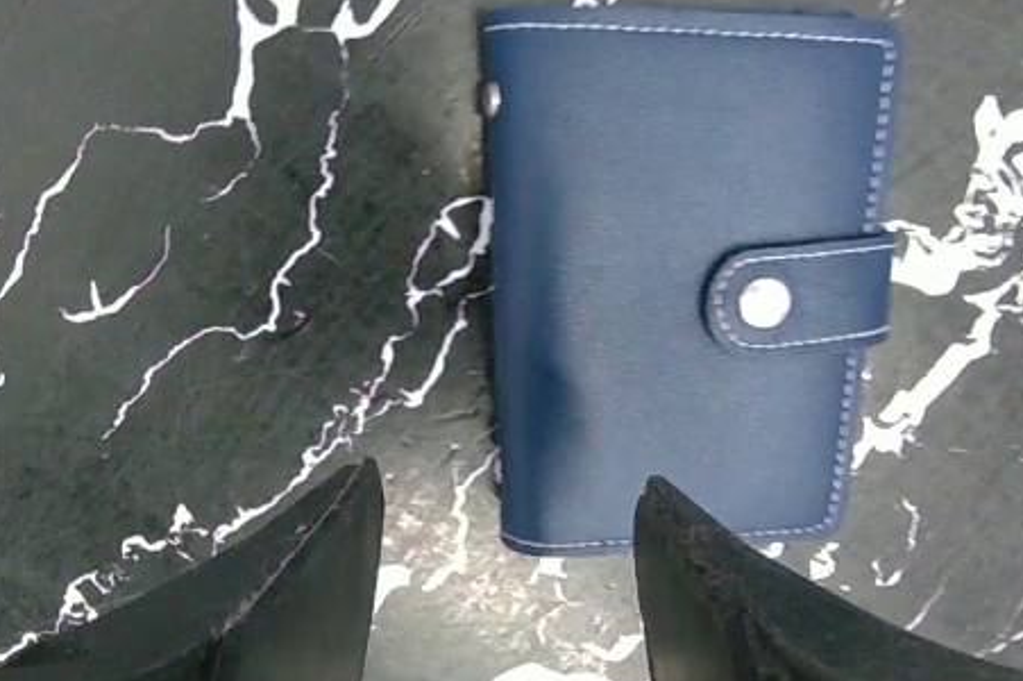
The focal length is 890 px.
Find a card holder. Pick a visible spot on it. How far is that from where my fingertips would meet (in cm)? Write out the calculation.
Where the fingertips would meet: at (503, 496), depth ≈ 14.9 cm
Card holder: at (679, 275), depth ≈ 16.9 cm
Forward = object depth - fingertip depth = 16.9 - 14.9 = 2.0 cm
Right of the fingertips ≈ 3.3 cm
Down from the fingertips ≈ -3.9 cm
Straight-line distance = sqrt(forward^2 + right^2 + down^2) = sqrt(2.0^2 + 3.3^2 + (-3.9)^2) = 5.5 cm
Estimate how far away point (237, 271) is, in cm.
17.8
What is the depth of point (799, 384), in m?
0.18
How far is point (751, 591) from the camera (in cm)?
9.5
